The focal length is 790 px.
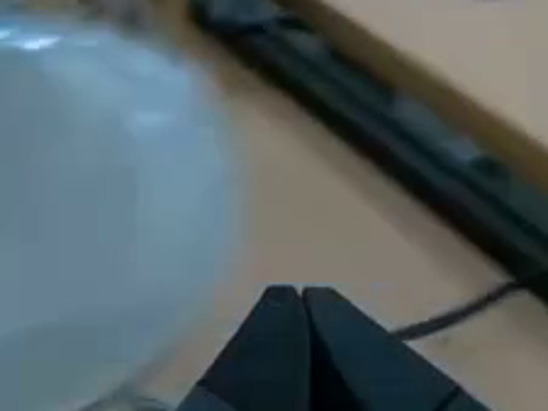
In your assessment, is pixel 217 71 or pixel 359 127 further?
pixel 217 71

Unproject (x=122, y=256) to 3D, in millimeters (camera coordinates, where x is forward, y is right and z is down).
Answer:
(130, -25, 8)

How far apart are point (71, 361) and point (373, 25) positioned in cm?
37.3

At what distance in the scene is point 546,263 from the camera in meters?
0.32

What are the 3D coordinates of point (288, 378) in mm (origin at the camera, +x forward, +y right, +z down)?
(77, 1, 16)

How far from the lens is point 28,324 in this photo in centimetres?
12.2

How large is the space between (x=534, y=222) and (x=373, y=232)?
0.07 meters

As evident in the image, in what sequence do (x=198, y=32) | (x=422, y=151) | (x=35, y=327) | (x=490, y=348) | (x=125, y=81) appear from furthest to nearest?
(x=198, y=32) > (x=422, y=151) > (x=490, y=348) > (x=125, y=81) > (x=35, y=327)

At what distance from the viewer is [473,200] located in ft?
1.11

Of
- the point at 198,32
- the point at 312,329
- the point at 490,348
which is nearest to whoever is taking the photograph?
the point at 312,329

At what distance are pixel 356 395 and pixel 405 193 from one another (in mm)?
294

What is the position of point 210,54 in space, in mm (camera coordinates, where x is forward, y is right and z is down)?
(435, -35, -84)

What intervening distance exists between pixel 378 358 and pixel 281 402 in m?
0.01

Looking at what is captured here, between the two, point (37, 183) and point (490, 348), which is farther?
point (490, 348)

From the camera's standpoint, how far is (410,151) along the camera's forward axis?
362 mm

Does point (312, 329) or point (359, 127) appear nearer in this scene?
point (312, 329)

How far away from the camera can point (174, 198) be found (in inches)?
5.39

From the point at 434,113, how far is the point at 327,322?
0.35 metres

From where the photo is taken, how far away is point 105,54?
15.5 centimetres

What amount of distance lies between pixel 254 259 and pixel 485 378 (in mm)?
102

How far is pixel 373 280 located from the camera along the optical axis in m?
0.33

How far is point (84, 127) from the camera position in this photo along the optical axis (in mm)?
144

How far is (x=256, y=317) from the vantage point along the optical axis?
0.09 meters
